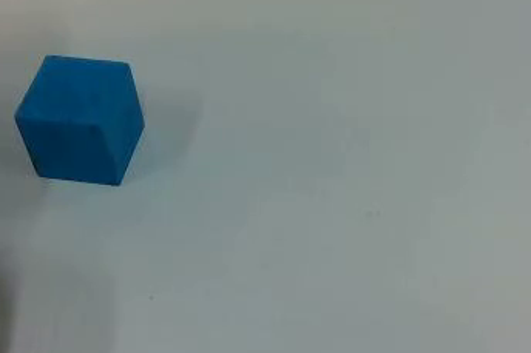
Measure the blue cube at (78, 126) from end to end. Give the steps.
True size ≈ 6.6 cm
Edge pixels: (73, 179), (85, 59)
Size in pixels = √((85 − 73)² + (179 − 59)²) = 121 px
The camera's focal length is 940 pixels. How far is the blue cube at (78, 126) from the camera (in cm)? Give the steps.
Distance = focal length × true size ÷ size in pixels = 940 × 6.6 ÷ 121 = 51.3 cm
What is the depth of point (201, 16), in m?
0.611
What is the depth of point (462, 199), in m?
0.498
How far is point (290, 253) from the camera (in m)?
0.483
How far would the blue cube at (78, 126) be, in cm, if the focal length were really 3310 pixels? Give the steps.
Distance = focal length × true size ÷ size in pixels = 3310 × 6.6 ÷ 121 = 180.5 cm
